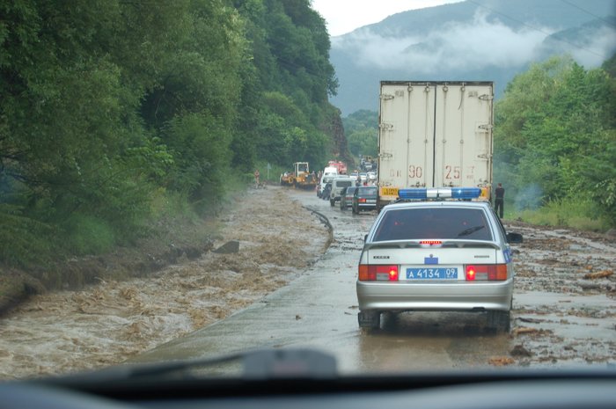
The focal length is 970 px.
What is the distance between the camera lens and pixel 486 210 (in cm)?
1154

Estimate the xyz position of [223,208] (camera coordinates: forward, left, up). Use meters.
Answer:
(48.09, 4.15, -0.22)

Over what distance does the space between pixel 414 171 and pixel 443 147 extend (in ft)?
3.42

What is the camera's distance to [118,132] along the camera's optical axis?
794 inches

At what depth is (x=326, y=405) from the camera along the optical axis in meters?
2.04

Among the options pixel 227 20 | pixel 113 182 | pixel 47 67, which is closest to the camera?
pixel 47 67

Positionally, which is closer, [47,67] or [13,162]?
[47,67]

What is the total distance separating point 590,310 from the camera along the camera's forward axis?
13969mm

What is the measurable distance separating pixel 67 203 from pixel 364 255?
10712 mm

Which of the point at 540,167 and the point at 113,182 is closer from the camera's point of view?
the point at 113,182

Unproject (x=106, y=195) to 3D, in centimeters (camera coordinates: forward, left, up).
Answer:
(2088, 431, 19)

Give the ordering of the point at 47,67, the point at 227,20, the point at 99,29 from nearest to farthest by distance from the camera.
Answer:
the point at 47,67
the point at 99,29
the point at 227,20

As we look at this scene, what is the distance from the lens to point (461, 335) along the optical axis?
11.6m

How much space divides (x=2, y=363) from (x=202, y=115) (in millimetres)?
25658

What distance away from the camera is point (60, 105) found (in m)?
15.6

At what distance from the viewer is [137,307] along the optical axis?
625 inches

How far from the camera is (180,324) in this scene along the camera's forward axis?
14336 mm

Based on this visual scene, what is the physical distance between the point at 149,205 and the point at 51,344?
11.5 m

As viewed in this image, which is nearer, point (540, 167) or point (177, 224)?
point (177, 224)

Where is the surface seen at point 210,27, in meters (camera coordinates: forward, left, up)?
(36.59, 3.65, 6.65)

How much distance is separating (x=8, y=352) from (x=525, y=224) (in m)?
31.5

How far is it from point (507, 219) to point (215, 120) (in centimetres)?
1679

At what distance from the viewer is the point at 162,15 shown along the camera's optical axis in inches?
745
